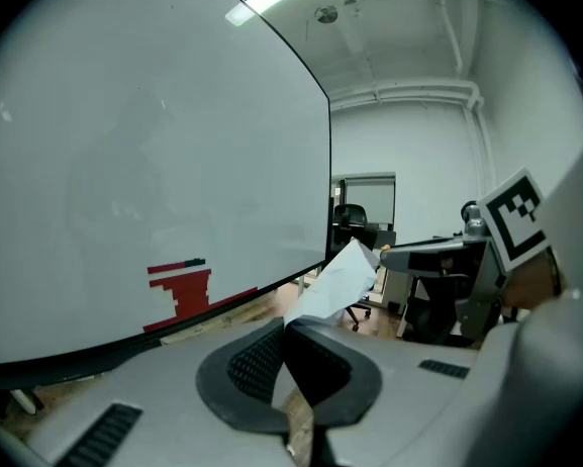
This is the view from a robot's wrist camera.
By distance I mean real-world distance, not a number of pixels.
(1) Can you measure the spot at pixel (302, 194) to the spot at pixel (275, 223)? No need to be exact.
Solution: 18cm
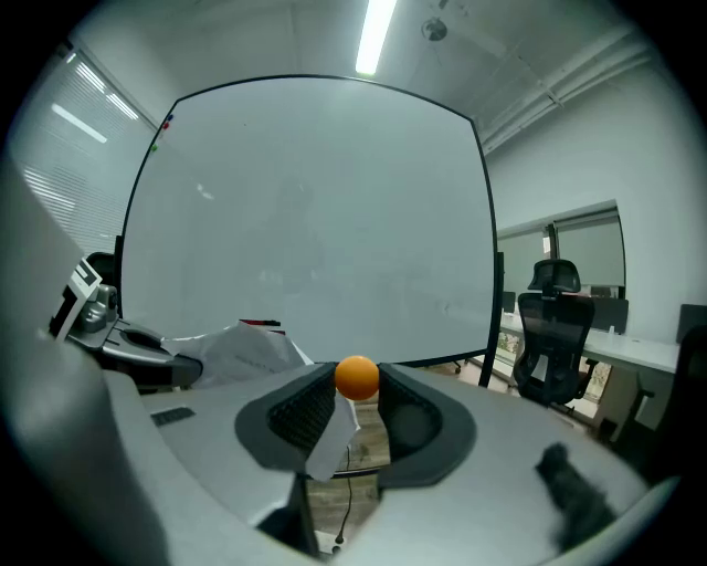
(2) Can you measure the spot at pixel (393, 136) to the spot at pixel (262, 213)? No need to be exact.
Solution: 42cm
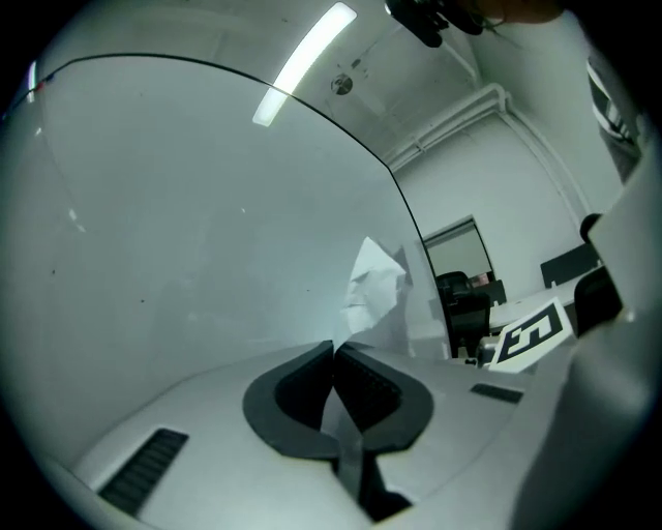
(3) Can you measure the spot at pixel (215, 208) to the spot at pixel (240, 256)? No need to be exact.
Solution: 5cm
